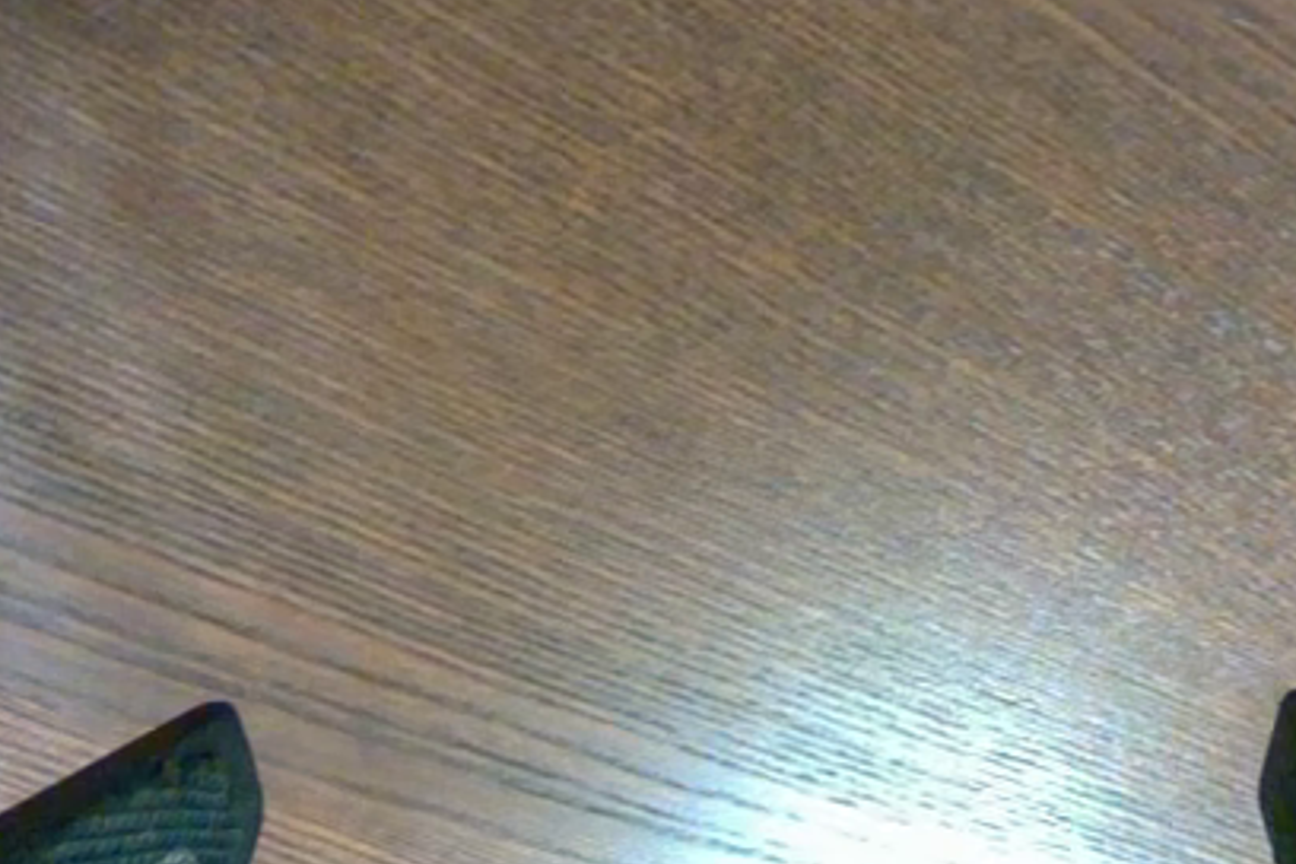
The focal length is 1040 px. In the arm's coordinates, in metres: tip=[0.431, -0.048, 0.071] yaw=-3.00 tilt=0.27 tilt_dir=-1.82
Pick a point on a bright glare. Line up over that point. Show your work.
Bright glare: at (859, 833)
Spot straight below the gripper: (711, 493)
Offset right in the image ≈ 0.028 m
Offset up in the image ≈ -0.068 m
Image right, in the arm's axes = (cos(yaw), sin(yaw)) = (cos(-3.00), sin(-3.00)) = (-0.990, -0.141)
Image up, in the arm's axes = (-sin(yaw), cos(yaw)) = (0.141, -0.990)
Move = offset right × image right + offset up × image up = 0.028 × (-0.990, -0.141) + (-0.068) × (0.141, -0.990) = (-0.037, 0.063) m
New position = tip + move = (0.431, -0.048) + (-0.037, 0.063) = (0.394, 0.015) m
Distance to move = √((-0.037)² + 0.063²) = 0.073 m
Lined up to begin with (within 0.02 m)? 0.073 ≥ 0.02, so no
